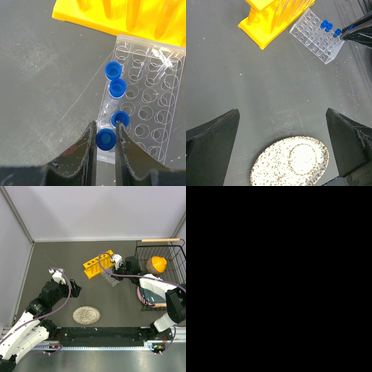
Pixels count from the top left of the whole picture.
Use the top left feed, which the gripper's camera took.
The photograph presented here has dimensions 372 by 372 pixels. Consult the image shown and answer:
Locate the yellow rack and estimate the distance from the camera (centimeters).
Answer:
(102, 17), 24.5 centimeters

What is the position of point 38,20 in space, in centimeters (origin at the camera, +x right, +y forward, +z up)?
(-6.8, 27.0, 9.3)

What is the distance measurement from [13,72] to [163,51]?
0.592 ft

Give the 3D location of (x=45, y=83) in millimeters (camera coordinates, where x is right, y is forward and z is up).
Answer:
(-57, 257, 12)

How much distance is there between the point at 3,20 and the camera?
0.276m

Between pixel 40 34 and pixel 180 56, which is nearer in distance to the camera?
pixel 180 56

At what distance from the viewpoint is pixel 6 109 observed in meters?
0.258

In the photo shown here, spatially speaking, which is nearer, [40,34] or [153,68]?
[153,68]

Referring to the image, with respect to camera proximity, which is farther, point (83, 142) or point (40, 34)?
point (40, 34)

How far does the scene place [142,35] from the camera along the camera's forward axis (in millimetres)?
236

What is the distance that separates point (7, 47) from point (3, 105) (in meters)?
0.073

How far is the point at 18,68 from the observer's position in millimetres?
264

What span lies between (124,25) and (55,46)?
0.293ft

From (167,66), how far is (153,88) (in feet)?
0.100

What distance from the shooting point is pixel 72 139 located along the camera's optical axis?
9.54 inches

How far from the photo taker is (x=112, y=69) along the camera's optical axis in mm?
157

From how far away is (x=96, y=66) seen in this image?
9.93 inches

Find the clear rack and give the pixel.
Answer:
(147, 103)

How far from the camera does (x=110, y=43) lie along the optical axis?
25.4cm
